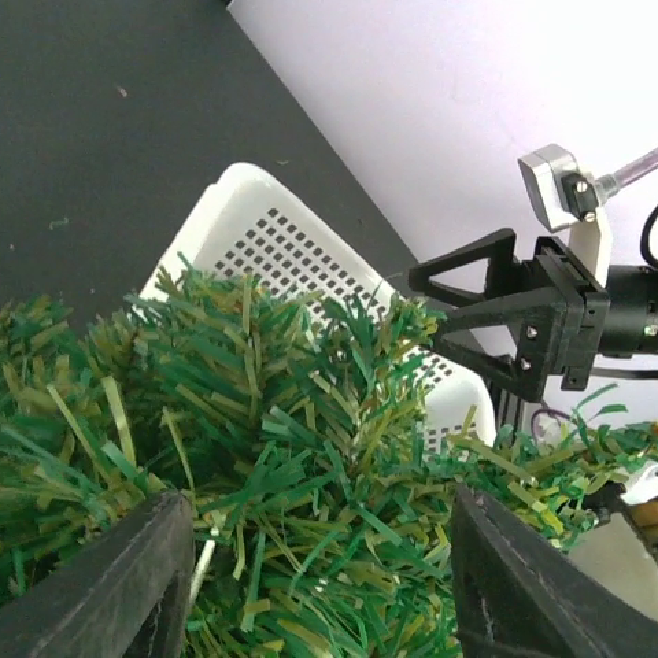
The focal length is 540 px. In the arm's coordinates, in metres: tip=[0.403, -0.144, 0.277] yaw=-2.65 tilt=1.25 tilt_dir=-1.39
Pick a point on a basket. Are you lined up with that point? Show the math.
Basket: pixel (247, 225)
Where the gripper would land if lowered straight down: left of the picture
Gap right in the picture ≈ 0.084 m
Gap up in the picture ≈ 0.318 m
Picture right, in the arm's axes = (cos(yaw), sin(yaw)) = (cos(-2.65), sin(-2.65)) = (-0.882, -0.472)
Picture up, in the arm's axes = (-sin(yaw), cos(yaw)) = (0.472, -0.882)
Move = gap right × picture right + gap up × picture up = 0.084 × (-0.882, -0.472) + 0.318 × (0.472, -0.882) = (0.076, -0.320) m
Goal = tip + move = (0.403, -0.144) + (0.076, -0.320) = (0.479, -0.464) m
Distance to move = √(0.076² + (-0.320)²) = 0.329 m
Lined up (within 0.02 m)? 0.329 ≥ 0.02, so no
